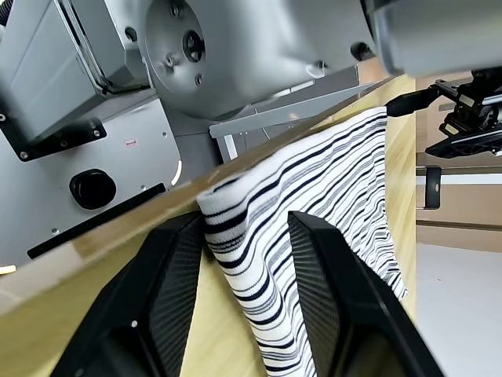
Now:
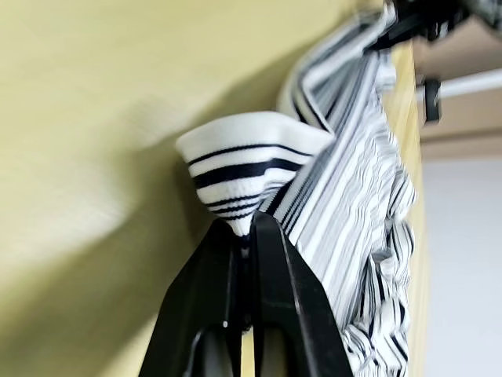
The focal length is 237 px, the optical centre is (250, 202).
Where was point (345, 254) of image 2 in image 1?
hidden
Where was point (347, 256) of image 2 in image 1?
hidden
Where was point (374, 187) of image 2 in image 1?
hidden
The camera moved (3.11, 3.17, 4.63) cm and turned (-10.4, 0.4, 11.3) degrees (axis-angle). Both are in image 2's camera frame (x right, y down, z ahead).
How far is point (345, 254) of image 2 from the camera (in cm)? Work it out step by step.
In image 1: hidden, so can't triangulate
Estimated depth ~ 18.4 cm
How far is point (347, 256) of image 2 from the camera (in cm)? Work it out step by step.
In image 1: hidden, so can't triangulate
Estimated depth ~ 18.7 cm
